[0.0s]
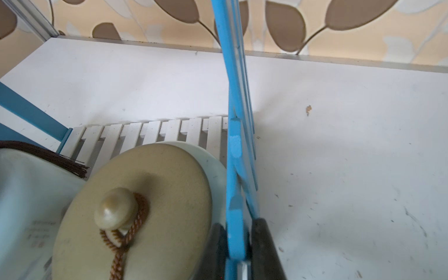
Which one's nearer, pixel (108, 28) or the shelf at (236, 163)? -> The shelf at (236, 163) sits closer.
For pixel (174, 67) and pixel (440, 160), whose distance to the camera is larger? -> Pixel (174, 67) is further away.
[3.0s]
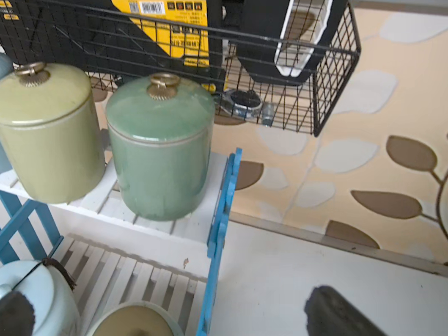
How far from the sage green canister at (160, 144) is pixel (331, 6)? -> It comes to 0.203 m.
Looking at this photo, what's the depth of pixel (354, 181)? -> It's about 0.533 m away.
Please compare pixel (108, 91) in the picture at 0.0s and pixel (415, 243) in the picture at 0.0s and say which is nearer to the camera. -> Pixel (415, 243) in the picture at 0.0s is closest.
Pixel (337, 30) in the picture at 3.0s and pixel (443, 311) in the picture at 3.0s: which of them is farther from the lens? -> I think pixel (443, 311) in the picture at 3.0s.
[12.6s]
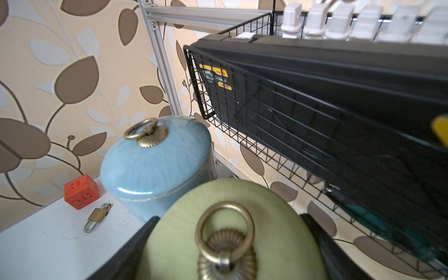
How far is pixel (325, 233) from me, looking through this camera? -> The camera is 0.078 m from pixel (325, 233).
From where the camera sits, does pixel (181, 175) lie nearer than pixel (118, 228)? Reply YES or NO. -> YES
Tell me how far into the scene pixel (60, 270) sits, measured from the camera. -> 0.373 m or so.
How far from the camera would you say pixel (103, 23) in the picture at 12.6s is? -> It's roughly 0.461 m from the lens.
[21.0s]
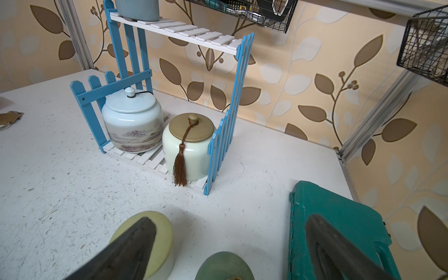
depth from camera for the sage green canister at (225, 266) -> Looks like 0.205 m.
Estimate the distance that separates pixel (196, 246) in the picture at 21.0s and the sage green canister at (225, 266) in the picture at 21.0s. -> Looks like 0.108 m.
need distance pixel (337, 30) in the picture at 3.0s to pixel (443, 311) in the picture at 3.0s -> Around 0.472 m.
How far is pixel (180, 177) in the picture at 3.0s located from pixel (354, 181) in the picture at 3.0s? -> 0.404 m or so.
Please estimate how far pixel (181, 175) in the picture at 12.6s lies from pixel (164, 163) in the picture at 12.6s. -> Close to 0.014 m.
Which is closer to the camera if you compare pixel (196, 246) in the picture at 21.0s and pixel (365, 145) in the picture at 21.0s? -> That would be pixel (196, 246) in the picture at 21.0s.
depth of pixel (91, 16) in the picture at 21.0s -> 0.603 m, roughly.
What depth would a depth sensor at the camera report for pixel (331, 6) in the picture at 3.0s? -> Roughly 0.272 m from the viewpoint.
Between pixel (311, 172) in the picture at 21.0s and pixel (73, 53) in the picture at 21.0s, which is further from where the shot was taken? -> I think pixel (73, 53) in the picture at 21.0s.
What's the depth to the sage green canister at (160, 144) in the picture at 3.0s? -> The depth is 0.181 m.
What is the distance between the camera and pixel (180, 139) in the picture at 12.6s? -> Pixel (180, 139) in the picture at 12.6s sits about 0.110 m away.
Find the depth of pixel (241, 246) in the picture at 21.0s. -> Depth: 0.305 m.
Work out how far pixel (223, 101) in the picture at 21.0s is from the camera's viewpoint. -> Pixel (223, 101) in the picture at 21.0s sits about 0.634 m away.
